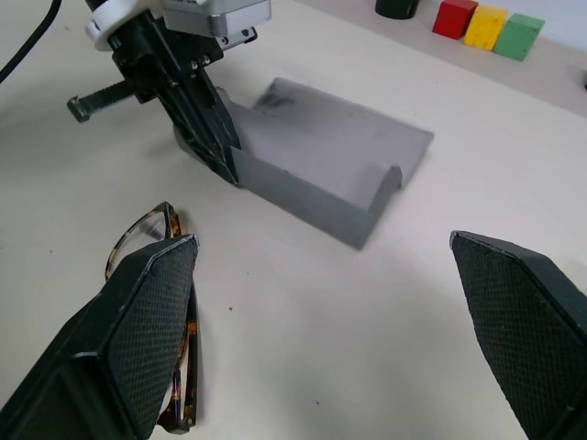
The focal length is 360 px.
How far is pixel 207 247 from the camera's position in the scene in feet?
0.772

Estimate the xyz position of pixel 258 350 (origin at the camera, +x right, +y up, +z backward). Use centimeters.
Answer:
(-1.6, -6.9, -19.3)

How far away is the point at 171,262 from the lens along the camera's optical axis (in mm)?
84

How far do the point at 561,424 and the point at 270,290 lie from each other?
6.54 inches

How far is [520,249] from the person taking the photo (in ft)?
0.255

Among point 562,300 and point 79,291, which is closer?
point 562,300

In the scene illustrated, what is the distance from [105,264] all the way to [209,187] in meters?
0.088

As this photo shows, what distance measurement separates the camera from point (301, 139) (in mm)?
285

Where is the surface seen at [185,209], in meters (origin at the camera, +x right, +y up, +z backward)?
(-0.071, 0.008, -0.255)

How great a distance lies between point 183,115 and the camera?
0.777 feet

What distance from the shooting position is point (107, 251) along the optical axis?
23.0 centimetres

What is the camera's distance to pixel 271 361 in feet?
0.622

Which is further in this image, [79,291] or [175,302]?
[79,291]

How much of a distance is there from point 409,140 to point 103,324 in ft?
0.880

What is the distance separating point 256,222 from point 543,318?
0.650 ft

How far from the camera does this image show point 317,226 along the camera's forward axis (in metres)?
0.247

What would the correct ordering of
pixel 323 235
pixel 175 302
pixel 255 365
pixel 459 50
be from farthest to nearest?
pixel 459 50
pixel 323 235
pixel 255 365
pixel 175 302

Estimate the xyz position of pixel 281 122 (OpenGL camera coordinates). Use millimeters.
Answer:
(-6, 79, -297)

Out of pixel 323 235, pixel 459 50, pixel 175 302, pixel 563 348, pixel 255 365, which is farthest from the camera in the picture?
pixel 459 50

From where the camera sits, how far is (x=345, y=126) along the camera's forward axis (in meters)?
0.293

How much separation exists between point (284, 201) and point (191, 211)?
6.5 cm

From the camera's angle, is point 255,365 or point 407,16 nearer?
point 255,365

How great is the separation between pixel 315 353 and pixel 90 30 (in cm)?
22.1
